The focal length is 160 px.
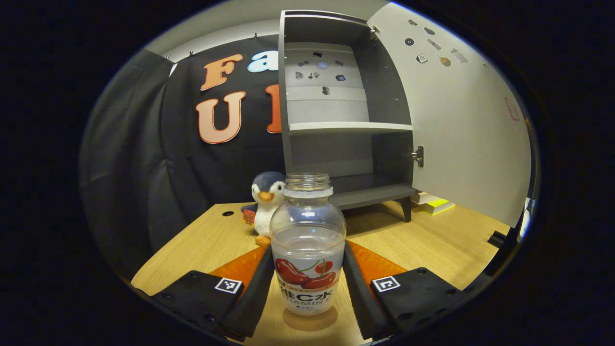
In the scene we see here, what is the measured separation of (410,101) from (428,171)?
23.7 centimetres

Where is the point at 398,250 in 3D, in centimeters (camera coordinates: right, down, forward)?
(22.9, 22.1, 31.2)

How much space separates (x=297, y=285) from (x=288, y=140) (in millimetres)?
288

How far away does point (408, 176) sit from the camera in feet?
1.39

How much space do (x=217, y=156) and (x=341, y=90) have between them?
75.7 centimetres

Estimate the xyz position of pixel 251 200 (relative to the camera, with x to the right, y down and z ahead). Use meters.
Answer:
(-0.341, 0.161, 0.841)

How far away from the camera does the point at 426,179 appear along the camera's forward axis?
1.081ft

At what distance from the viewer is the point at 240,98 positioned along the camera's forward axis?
0.71 meters

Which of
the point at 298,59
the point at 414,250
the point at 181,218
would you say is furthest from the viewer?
the point at 181,218

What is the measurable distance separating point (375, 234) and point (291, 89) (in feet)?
2.29

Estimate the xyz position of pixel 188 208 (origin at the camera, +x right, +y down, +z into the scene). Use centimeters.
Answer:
(-77.5, 24.0, 74.0)

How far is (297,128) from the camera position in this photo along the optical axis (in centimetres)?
31.6

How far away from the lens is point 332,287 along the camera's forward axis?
106mm

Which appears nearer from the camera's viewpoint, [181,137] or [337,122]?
[337,122]

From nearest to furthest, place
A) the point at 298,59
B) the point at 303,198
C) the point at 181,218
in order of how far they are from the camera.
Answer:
the point at 303,198 < the point at 298,59 < the point at 181,218

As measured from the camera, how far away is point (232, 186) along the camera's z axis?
2.665 ft

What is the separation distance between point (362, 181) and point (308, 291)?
49.1 centimetres

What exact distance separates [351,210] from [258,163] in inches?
21.08

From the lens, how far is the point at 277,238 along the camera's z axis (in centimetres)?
10.8

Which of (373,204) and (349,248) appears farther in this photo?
(373,204)

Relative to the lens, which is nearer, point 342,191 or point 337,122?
point 337,122

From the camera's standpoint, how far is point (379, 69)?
1.400 feet

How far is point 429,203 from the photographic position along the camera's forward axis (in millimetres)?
460
